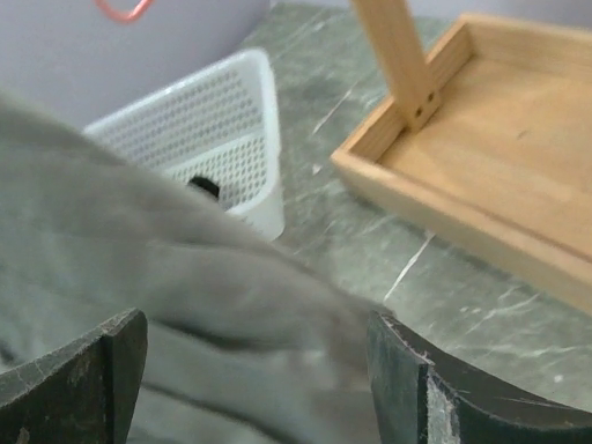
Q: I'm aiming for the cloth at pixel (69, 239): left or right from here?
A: Hmm, left.
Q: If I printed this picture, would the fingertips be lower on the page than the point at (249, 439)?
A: No.
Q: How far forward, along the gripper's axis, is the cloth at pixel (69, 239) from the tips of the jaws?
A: I'd say 85 millimeters.
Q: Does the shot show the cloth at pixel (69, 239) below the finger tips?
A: No.
